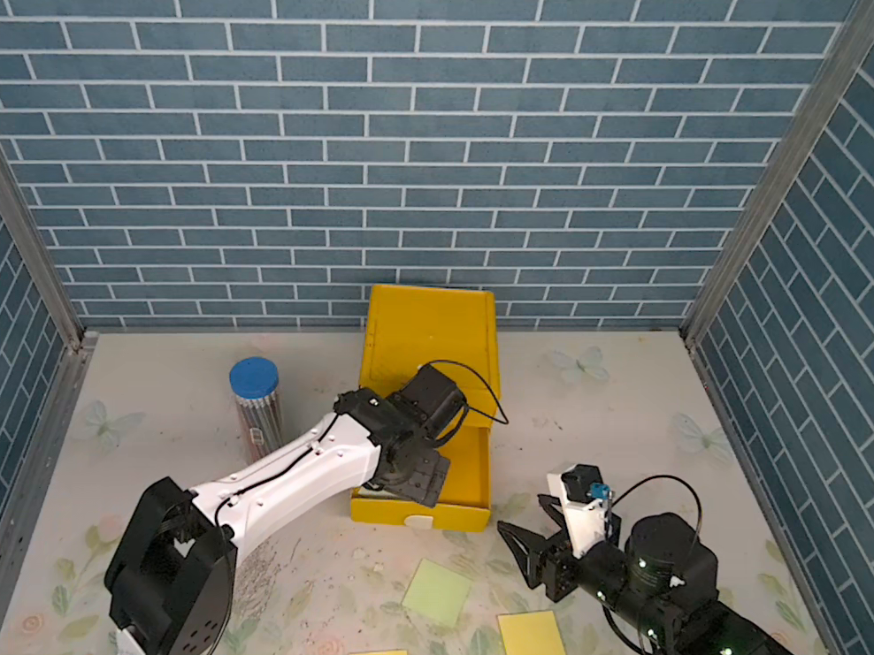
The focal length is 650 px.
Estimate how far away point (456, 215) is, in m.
1.078
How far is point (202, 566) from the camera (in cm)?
47.8
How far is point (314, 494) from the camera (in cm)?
57.6
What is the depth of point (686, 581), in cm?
55.2
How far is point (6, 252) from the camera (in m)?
1.062
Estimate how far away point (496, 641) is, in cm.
87.0
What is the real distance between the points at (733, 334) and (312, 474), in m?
0.942
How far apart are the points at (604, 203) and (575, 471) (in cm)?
59.1
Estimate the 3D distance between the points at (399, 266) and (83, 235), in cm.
54.4
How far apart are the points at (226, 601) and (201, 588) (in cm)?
4.9
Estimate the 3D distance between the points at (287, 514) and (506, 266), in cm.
75.8
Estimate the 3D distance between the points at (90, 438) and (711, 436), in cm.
104.2
